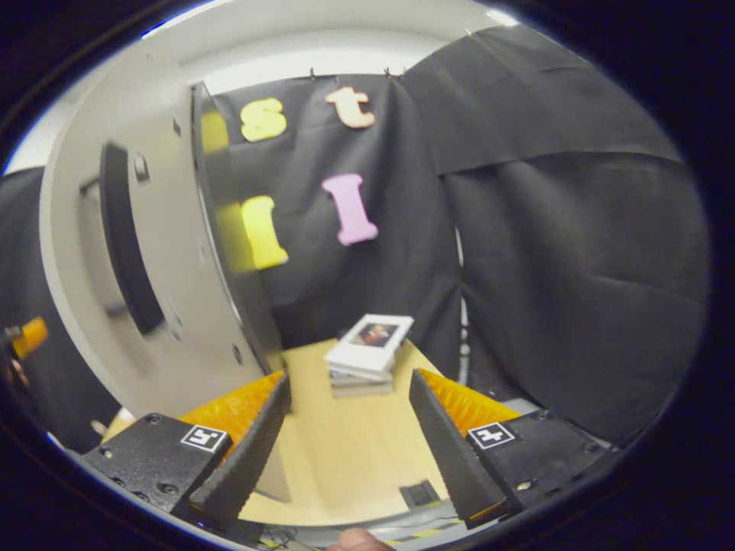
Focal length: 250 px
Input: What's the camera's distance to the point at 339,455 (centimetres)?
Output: 35.1 cm.
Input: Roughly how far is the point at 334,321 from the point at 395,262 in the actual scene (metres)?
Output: 0.389 m.
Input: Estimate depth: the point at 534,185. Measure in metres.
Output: 0.623 m.
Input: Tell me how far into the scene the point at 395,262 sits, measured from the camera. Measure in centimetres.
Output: 105.5 cm.
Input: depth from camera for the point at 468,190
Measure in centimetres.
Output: 91.3 cm.
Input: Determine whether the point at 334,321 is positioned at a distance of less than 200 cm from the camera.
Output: Yes.
